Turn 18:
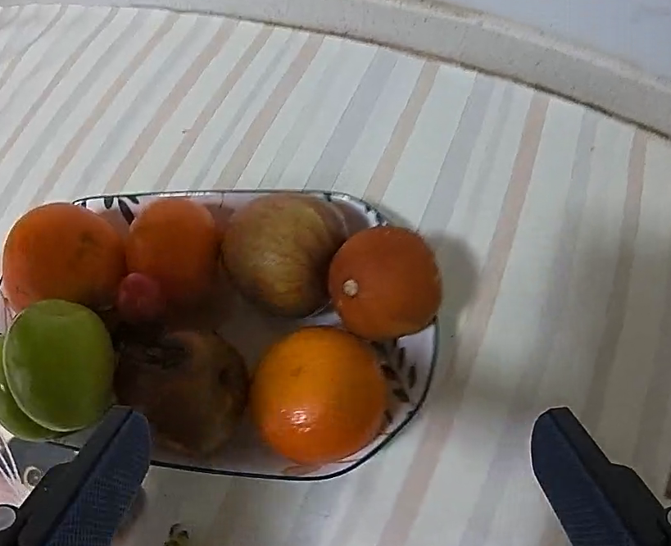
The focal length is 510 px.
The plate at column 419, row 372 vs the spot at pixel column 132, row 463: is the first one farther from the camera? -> Yes
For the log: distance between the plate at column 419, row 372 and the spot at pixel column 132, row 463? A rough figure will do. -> About 0.17m
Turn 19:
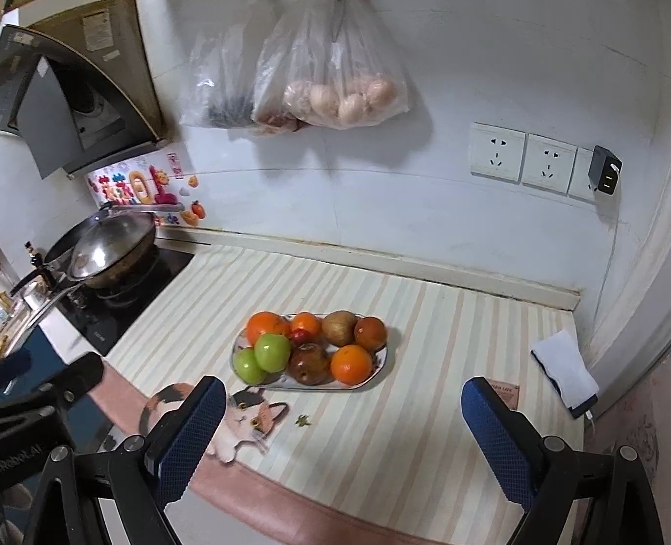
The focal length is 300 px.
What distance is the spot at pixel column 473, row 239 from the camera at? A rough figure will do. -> About 0.54m
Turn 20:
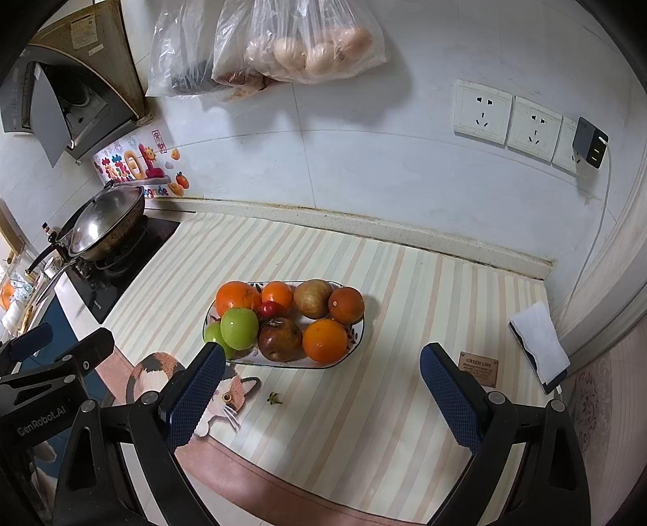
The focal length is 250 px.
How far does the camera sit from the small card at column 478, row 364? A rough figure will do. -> About 0.32m
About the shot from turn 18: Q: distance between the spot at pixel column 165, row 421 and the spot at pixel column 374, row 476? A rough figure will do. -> About 0.11m
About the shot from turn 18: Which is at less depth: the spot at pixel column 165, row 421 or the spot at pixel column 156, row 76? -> The spot at pixel column 165, row 421
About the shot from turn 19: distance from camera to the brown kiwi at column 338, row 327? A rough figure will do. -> About 0.49m
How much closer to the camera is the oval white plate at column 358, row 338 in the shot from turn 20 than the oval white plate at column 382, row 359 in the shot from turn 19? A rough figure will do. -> 0.11m
